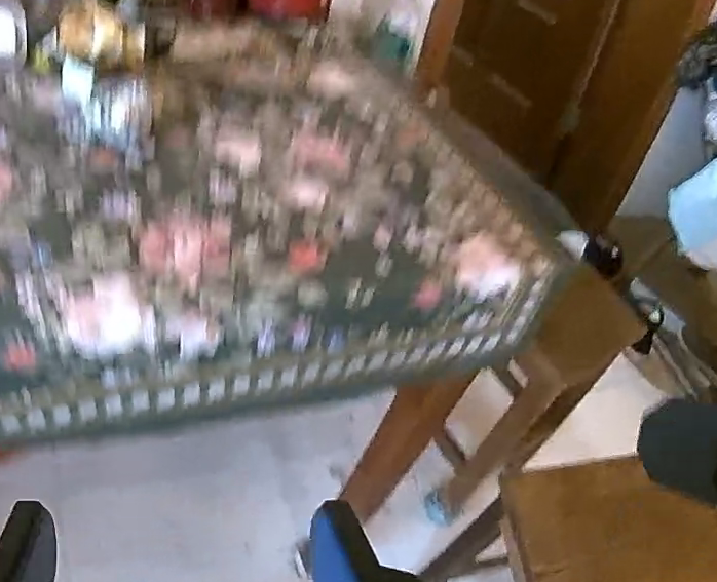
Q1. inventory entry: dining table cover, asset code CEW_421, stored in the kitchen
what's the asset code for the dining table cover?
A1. the asset code is CEW_421.

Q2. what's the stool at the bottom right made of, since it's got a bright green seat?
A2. the seat isn't bright green, it's brown and looks like wood.

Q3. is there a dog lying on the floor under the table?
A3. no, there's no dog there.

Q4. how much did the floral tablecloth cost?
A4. i can't tell the price of the tablecloth from a photo.

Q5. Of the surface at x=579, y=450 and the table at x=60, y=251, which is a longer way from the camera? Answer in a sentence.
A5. The surface at x=579, y=450 sits farther back.

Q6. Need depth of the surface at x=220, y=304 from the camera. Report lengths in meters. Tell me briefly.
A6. Somewhere near 0.356 meters.

